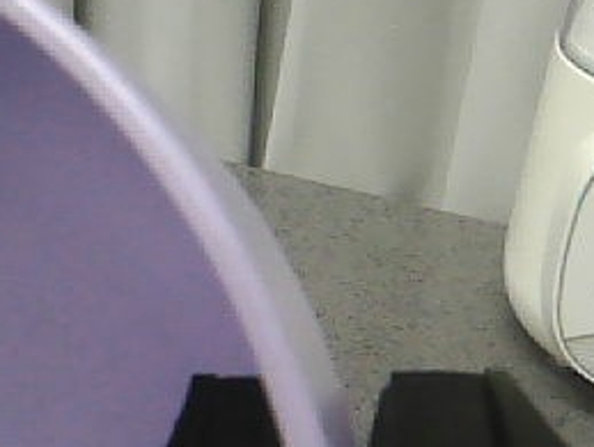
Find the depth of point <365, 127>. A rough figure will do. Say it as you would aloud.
Seventy-two centimetres.
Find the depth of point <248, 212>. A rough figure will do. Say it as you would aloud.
Ten centimetres.
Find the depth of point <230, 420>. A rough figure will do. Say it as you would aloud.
Ten centimetres.
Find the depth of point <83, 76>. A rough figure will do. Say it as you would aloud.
Ten centimetres.
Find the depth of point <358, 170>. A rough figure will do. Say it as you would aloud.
Seventy-four centimetres.
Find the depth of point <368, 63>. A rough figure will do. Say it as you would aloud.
Seventy centimetres.
